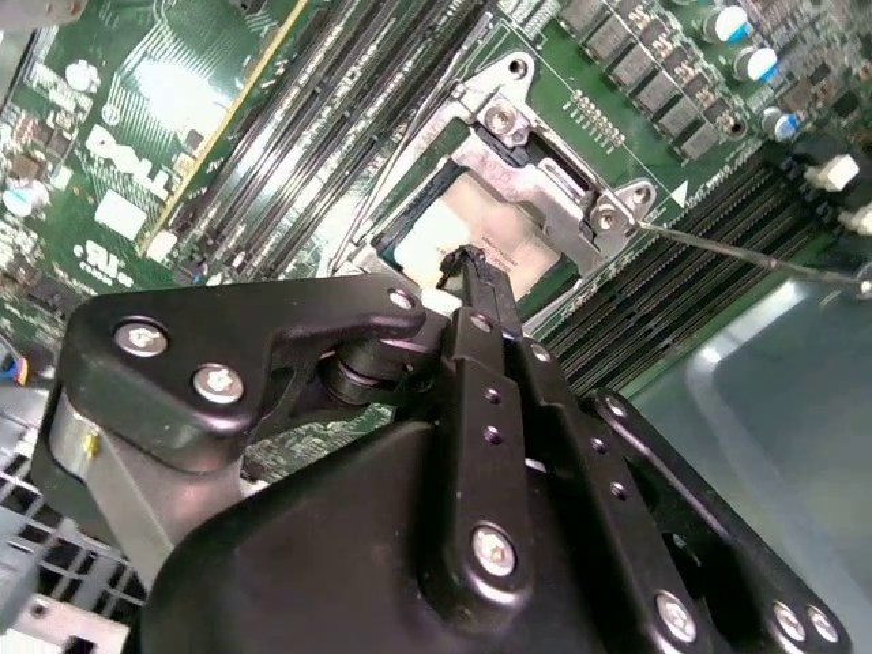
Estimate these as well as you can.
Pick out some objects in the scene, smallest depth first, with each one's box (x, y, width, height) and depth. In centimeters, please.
1. white plastic connector: [421, 287, 41, 30], 14.1 cm
2. white plastic connector: [805, 154, 55, 38], 15.2 cm
3. black memory slot: [210, 0, 188, 238], 15.5 cm
4. black memory slot: [262, 3, 223, 272], 15.6 cm
5. white plastic connector: [838, 203, 34, 33], 16.0 cm
6. white plastic connector: [146, 230, 32, 33], 16.1 cm
7. green motherboard: [0, 0, 872, 353], 16.5 cm
8. metal lever rod: [328, 12, 165, 262], 17.2 cm
9. black memory slot: [545, 155, 279, 239], 19.5 cm
10. metal grille: [0, 447, 146, 178], 22.0 cm

